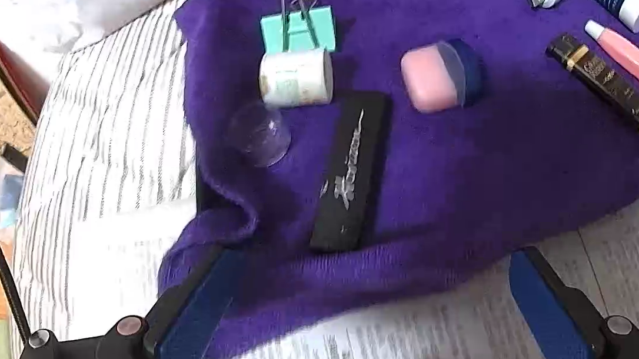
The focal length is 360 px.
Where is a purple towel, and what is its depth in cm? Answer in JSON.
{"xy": [534, 162], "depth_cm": 16.0}
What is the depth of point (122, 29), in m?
0.255
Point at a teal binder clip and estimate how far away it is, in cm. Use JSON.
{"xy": [309, 27], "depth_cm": 19.2}
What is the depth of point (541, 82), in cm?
18.1
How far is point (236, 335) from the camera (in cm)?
12.6
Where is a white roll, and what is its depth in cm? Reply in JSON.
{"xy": [299, 77], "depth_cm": 16.5}
